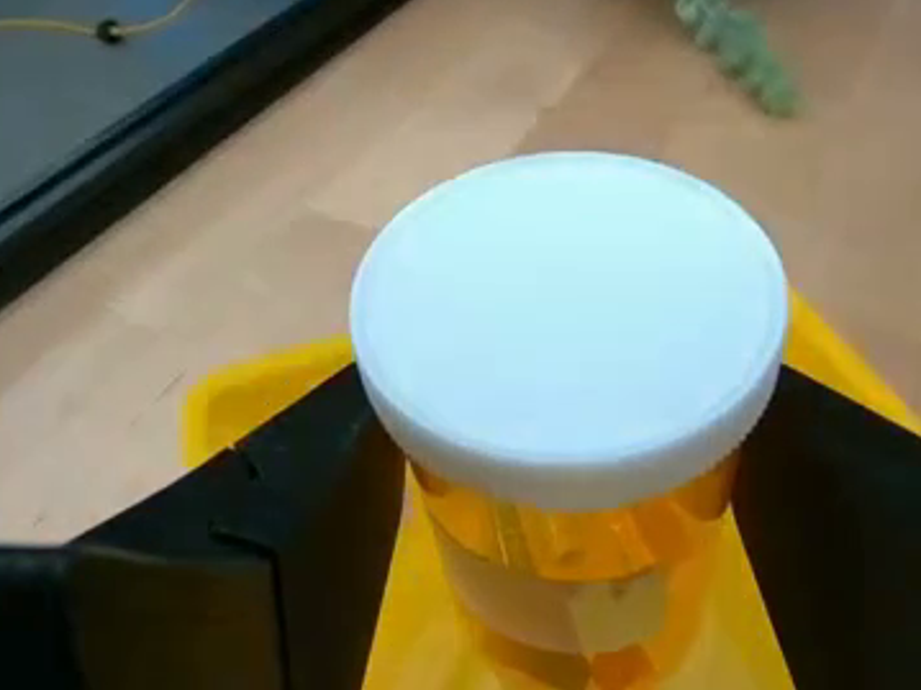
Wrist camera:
Query: To get the yellow basket near x=257, y=380 over to the white cap near x=570, y=311, would it have to go right or left in the image?
1. left 2. right
Result: 2.
Query: Is the white cap near x=570, y=311 under 2.3 centimeters across?
1. No 2. Yes
Result: 1.
Query: Does the white cap near x=570, y=311 lie farther from the camera than the yellow basket near x=257, y=380, or closer to it?
1. farther 2. closer
Result: 2.
